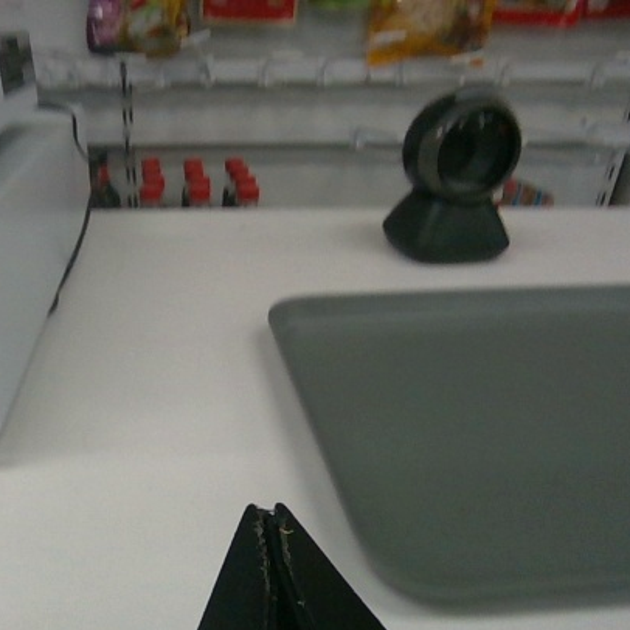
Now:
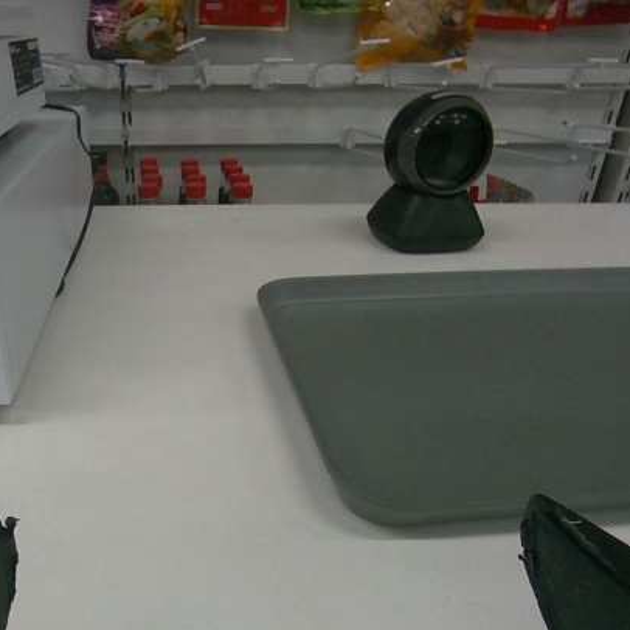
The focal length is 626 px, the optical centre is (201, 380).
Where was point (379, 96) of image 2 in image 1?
[390, 93]
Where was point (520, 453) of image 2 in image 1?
[569, 507]
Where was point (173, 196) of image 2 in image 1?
[175, 198]
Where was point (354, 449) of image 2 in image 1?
[381, 501]
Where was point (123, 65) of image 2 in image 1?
[124, 62]
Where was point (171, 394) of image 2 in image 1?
[174, 432]
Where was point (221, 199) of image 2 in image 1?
[225, 201]
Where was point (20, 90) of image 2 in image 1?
[8, 91]
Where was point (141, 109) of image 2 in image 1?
[143, 106]
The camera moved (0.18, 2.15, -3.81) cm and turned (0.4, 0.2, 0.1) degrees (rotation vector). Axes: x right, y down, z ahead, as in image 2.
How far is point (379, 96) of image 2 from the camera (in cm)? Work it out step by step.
Same point in image 1: (390, 93)
Lens distortion: small
Without the rotation = (390, 93) rotated by (-0.4, -0.2, -0.1) degrees = (387, 98)
Disparity in x = 387 - 379 = 8 px, too small to triangulate
Depth by eye ≈ 112.5 cm
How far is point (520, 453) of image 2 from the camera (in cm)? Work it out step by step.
Same point in image 1: (569, 507)
Lens distortion: too large to triangulate
Depth by eye ≈ 31.5 cm
